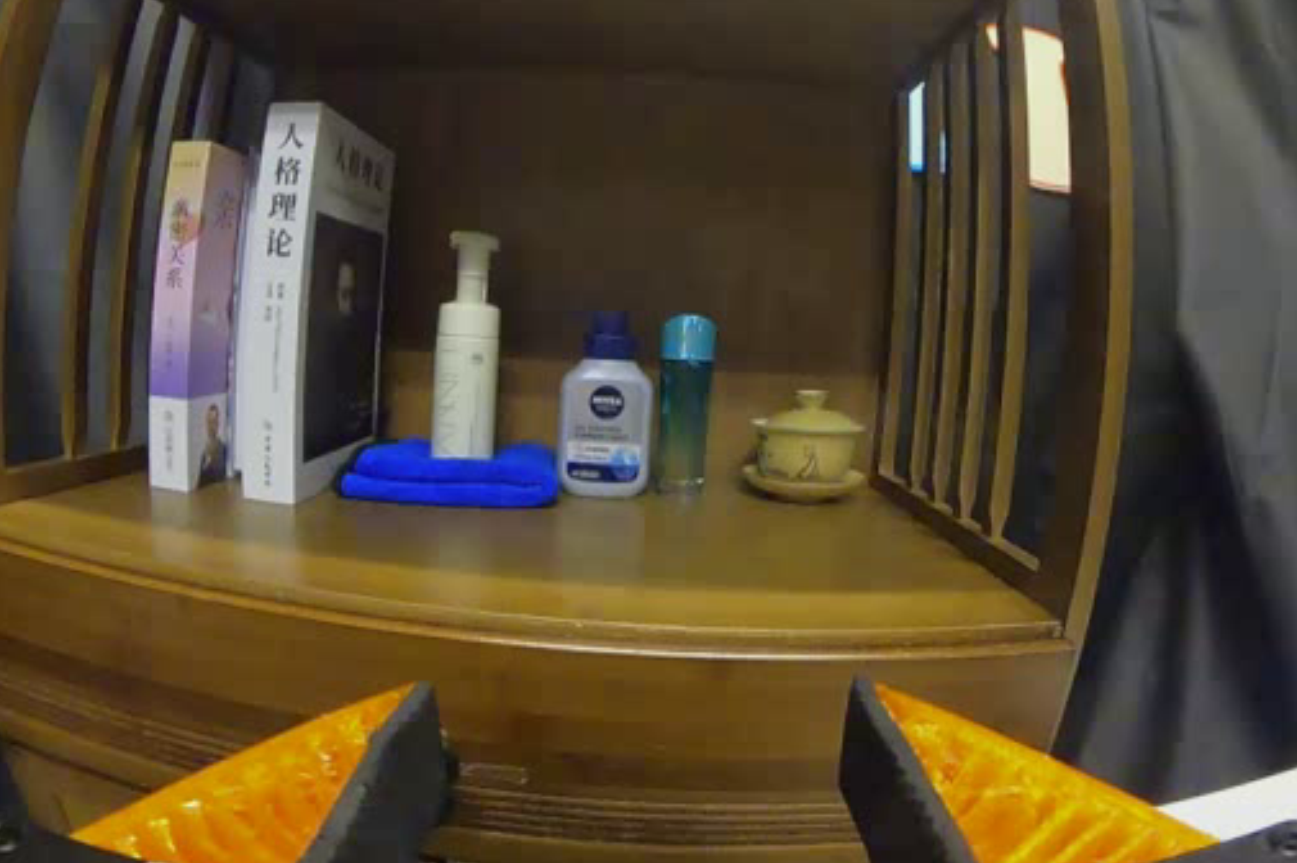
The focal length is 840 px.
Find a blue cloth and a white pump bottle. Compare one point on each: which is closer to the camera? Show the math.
Blue cloth: pixel (399, 476), depth ≈ 50.8 cm
White pump bottle: pixel (468, 322), depth ≈ 57.0 cm
Depths: 50.8 < 57.0
Closer: blue cloth
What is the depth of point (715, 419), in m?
0.678
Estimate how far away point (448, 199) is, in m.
0.675
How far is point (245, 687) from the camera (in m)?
0.311
